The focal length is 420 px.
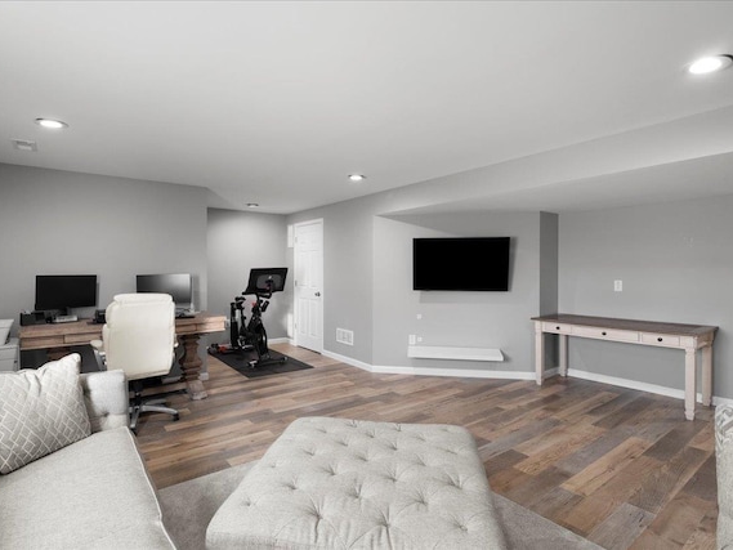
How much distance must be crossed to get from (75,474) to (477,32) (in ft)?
7.97

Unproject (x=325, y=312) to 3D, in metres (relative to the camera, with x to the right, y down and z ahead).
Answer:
(-0.62, 0.56, 6.28)

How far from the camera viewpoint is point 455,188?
13.9 ft

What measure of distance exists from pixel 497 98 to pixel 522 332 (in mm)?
3227

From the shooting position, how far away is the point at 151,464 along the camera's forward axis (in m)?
2.73

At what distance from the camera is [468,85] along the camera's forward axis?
2281 mm

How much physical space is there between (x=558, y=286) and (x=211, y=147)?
14.0 feet

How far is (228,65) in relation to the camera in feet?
6.64

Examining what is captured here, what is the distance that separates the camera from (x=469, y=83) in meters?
2.25

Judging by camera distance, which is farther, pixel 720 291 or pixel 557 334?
pixel 557 334

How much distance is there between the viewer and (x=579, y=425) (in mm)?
3485

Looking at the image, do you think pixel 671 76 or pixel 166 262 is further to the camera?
pixel 166 262

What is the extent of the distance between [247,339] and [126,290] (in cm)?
215

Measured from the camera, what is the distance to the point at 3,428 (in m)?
1.68

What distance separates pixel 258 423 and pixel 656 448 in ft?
9.84

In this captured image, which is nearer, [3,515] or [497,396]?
[3,515]

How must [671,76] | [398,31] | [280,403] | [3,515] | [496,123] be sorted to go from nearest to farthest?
[3,515] → [398,31] → [671,76] → [496,123] → [280,403]

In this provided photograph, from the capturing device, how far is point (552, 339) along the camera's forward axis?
5.08 m

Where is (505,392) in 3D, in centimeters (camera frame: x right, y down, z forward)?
(144, 122, 440)

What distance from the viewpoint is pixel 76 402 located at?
194 centimetres

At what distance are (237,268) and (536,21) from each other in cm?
591

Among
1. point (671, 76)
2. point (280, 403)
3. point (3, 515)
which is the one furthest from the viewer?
point (280, 403)

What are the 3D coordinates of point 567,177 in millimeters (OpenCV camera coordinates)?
(1558, -761, 3304)
